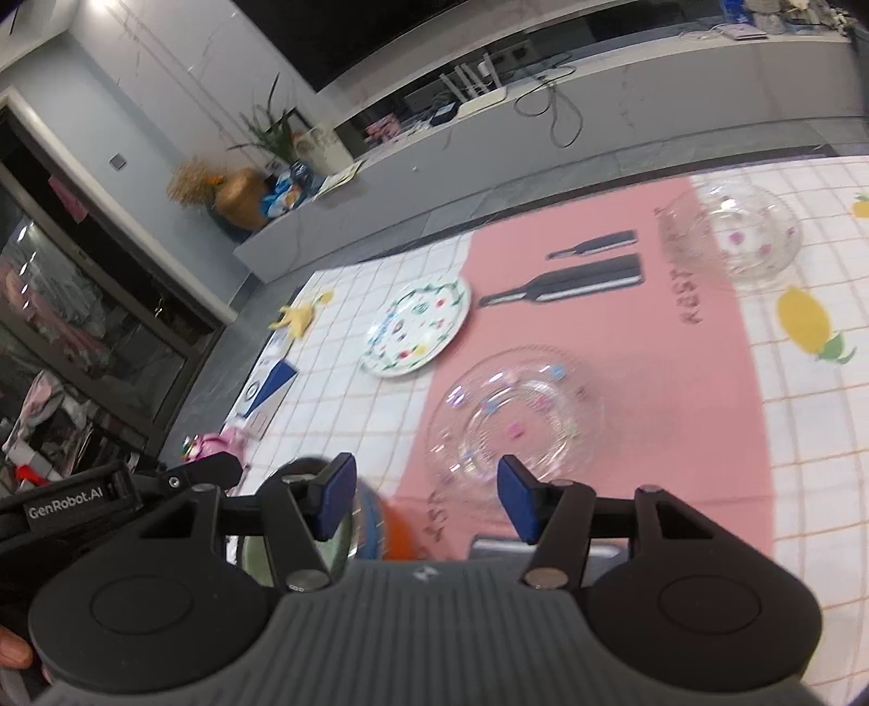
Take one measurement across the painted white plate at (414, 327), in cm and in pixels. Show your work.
Physical size: about 15.1 cm
Edges: (367, 371), (463, 280)
Size in the image = sqrt((463 - 367)^2 + (371 - 280)^2) = 132 px
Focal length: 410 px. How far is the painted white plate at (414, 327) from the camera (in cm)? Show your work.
Distance from the camera = focal length * physical size / size in the image = 410 * 15.1 / 132 = 46.9 cm
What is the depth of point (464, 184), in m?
1.459
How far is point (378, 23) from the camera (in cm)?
108.2
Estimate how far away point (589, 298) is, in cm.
34.9
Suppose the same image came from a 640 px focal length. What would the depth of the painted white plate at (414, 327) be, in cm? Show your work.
Distance from the camera = focal length * physical size / size in the image = 640 * 15.1 / 132 = 73.2 cm
